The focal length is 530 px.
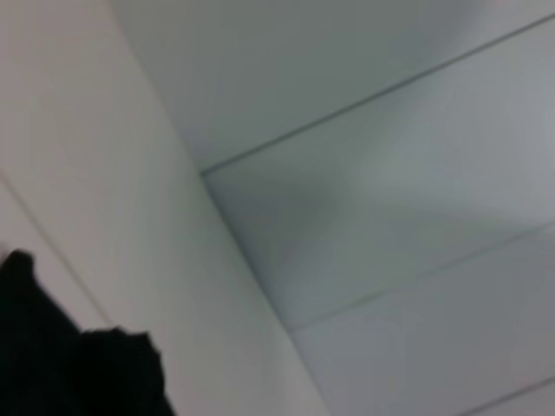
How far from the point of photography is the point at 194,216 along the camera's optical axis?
729 mm

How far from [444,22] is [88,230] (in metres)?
0.692

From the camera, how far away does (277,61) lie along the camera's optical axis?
850 mm

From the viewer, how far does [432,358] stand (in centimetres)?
105.2

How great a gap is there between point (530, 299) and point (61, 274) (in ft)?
3.066

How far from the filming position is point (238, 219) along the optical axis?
948 millimetres

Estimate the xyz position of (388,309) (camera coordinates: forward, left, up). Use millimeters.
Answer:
(1014, -222, -189)

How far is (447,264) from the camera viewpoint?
0.981 m

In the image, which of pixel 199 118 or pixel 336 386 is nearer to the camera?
pixel 199 118

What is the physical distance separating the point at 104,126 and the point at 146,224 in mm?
108

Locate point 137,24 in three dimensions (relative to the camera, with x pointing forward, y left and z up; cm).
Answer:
(81.9, 20.6, 28.7)

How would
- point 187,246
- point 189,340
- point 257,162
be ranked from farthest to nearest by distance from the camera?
point 257,162 > point 187,246 > point 189,340

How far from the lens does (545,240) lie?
970 mm

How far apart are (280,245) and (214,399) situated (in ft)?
1.662

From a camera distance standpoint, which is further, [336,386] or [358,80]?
[336,386]

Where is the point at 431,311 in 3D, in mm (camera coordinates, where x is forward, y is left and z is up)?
(1016, -305, -193)

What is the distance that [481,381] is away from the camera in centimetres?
107.2

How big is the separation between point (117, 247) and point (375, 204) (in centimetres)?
60.5

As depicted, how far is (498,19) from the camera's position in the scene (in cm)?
85.0

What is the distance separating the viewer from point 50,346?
0.891ft

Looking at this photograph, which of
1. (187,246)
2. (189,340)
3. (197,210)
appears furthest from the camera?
(197,210)

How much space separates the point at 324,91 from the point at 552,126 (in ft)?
1.287

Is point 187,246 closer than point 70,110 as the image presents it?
No
